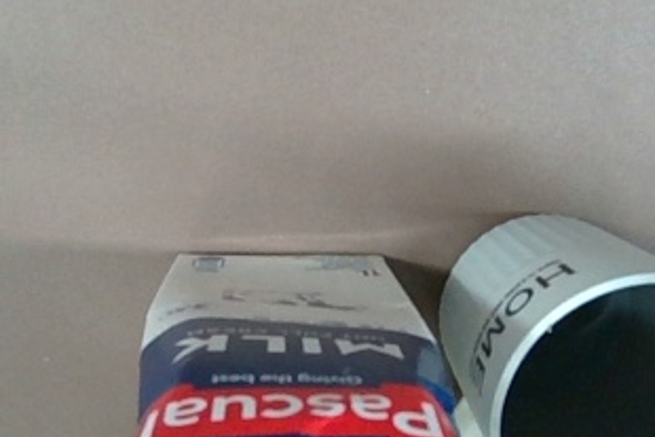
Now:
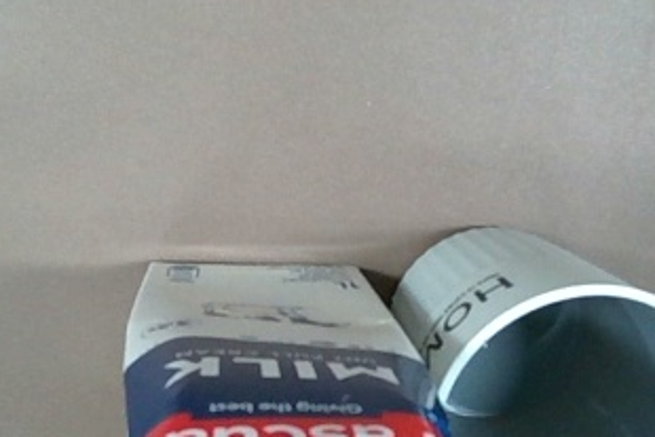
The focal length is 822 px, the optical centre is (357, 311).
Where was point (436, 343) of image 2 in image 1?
[497, 327]
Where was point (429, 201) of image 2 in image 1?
[485, 188]
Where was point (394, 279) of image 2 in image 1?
[443, 267]
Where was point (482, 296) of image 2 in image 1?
[544, 282]
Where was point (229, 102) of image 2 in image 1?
[291, 88]
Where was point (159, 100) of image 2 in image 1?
[223, 85]
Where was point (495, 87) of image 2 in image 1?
[552, 76]
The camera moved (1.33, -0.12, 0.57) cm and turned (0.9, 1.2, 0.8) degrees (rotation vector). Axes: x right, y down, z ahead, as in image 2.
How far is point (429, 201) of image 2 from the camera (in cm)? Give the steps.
Match in image 1: (485, 188)
Lens distortion: small
Without the rotation = (485, 188) rotated by (-0.9, -1.2, -0.8) degrees = (466, 200)
Parallax in x = 466 - 429 = 37 px
Pixels from centre = 466 - 357 = 109 px
Depth = (focal length * move right - pixels from centre * move ahead) / parallax = (822 * 1.33 - 109 * 0.57) / 37 = (1093.26 - 62.13) / 37 = 1031.13 / 37 = 27.9 cm
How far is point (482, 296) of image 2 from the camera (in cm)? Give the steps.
Match in image 1: (544, 282)
Lens distortion: small
Without the rotation = (544, 282) rotated by (-0.9, -1.2, -0.8) degrees = (526, 293)
Parallax in x = 526 - 482 = 44 px
Pixels from centre = 526 - 357 = 169 px
Depth = (focal length * move right - pixels from centre * move ahead) / parallax = (822 * 1.33 - 169 * 0.57) / 44 = (1093.26 - 96.33) / 44 = 996.93 / 44 = 22.7 cm
